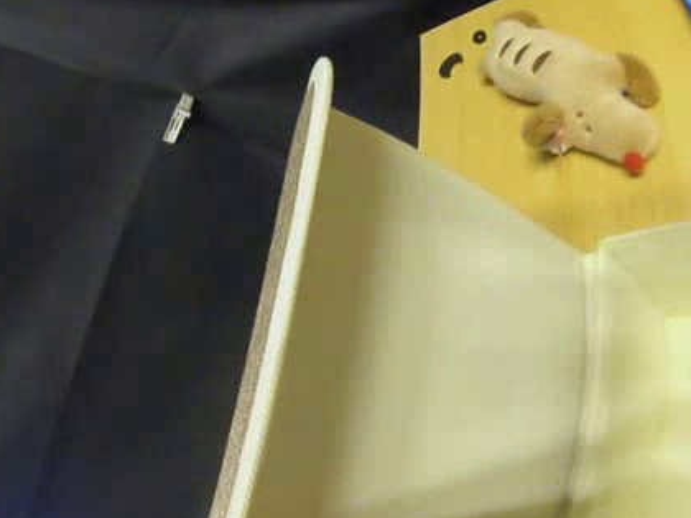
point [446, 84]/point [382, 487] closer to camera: Point [382, 487].
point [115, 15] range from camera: 80.5 centimeters.
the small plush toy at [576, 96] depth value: 46.8 centimeters.
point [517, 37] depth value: 54.6 centimeters.
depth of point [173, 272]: 90.7 centimeters.
